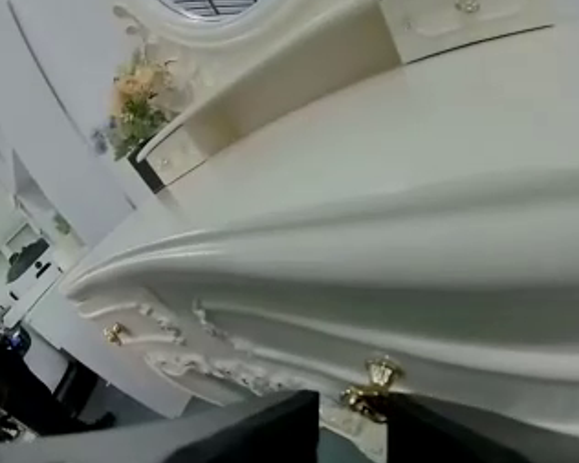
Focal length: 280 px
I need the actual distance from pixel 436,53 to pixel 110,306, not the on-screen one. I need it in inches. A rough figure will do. Roughly 19 in in a straight line.
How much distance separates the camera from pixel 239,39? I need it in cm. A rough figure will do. Roughly 46 cm from the viewpoint.
